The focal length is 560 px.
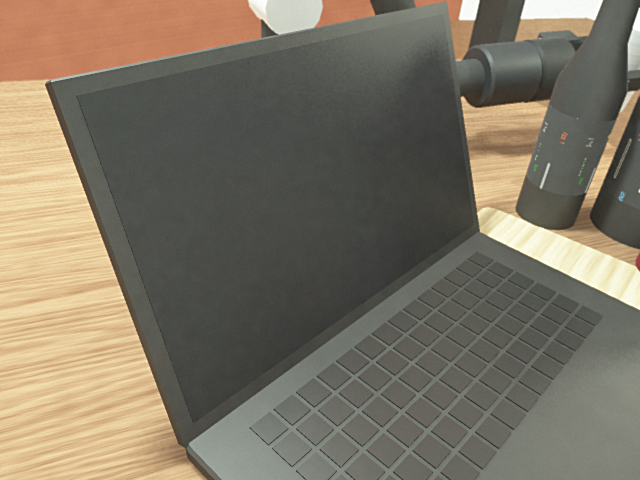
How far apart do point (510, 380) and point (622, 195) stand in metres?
0.263

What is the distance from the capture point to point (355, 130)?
391mm

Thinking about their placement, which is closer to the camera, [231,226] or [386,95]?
[231,226]

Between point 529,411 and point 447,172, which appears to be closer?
point 529,411

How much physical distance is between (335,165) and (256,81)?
0.082 m

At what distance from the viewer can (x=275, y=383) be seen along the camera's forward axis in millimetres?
354

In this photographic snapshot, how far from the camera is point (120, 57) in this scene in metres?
3.050

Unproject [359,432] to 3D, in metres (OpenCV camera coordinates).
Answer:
(0.023, 0.113, 0.328)

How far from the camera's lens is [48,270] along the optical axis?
1.463ft

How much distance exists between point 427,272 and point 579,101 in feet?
0.662

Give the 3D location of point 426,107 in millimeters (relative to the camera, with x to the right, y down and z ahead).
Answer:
(85, -106, 448)

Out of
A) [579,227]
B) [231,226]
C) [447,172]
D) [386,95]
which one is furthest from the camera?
[579,227]

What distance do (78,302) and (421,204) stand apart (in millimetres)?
276

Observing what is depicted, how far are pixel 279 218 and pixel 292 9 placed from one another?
0.231 meters

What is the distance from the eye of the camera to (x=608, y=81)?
472mm

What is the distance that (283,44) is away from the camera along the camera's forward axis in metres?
0.341

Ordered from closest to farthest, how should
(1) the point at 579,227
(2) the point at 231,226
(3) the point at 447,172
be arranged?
(2) the point at 231,226, (3) the point at 447,172, (1) the point at 579,227

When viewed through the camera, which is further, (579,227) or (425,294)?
(579,227)

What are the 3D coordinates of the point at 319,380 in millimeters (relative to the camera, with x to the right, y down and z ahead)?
(0, 90, 359)

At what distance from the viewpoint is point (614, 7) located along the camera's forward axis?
45.3cm

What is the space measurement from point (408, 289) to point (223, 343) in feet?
0.567

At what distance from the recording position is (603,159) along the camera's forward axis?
2.306 ft

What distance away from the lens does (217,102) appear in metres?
0.311
